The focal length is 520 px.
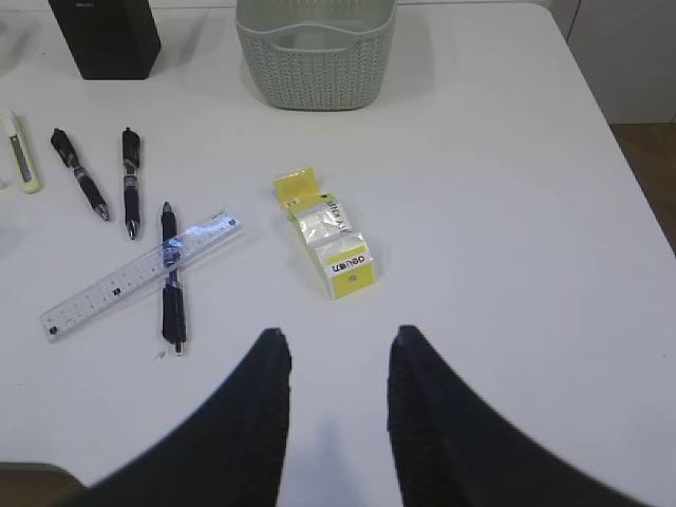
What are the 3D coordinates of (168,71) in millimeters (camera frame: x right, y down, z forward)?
(-194, -184, 590)

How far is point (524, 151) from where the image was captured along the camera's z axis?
491mm

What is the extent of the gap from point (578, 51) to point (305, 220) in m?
1.226

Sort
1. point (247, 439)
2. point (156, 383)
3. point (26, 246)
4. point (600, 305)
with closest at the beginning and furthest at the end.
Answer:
point (247, 439) < point (156, 383) < point (600, 305) < point (26, 246)

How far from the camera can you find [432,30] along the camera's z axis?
631 millimetres

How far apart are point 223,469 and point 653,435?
0.349m

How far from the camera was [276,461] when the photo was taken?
9.6 centimetres

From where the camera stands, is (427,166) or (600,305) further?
(427,166)

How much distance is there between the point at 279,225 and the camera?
1.451 ft

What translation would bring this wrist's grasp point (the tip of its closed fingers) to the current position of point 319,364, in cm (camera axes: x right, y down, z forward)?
(-1.3, 6.6, 24.0)

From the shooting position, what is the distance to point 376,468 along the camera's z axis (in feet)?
1.045

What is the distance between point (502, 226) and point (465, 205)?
1.44 inches

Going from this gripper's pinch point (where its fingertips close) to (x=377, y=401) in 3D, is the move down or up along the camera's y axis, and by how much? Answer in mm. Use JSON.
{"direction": "down", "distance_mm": 86}

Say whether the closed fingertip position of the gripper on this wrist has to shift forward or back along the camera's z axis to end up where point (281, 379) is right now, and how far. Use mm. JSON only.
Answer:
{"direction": "back", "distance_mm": 25}

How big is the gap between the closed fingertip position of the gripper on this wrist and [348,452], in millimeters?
232

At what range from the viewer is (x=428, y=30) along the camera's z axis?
2.073 ft

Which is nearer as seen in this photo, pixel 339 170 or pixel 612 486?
pixel 612 486

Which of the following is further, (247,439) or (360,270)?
(360,270)

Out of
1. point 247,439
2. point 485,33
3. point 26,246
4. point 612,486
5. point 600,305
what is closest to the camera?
point 247,439

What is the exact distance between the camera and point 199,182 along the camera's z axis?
1.566 ft

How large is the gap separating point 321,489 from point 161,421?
113 mm

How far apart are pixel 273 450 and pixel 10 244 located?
43.5cm

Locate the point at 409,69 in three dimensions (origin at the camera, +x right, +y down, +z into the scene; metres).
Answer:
(0.078, -0.184, 0.582)

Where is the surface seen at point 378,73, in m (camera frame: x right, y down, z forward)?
(0.038, -0.158, 0.512)

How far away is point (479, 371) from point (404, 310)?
0.068 m

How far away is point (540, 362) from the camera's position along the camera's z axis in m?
0.359

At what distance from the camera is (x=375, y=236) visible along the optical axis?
43.2 centimetres
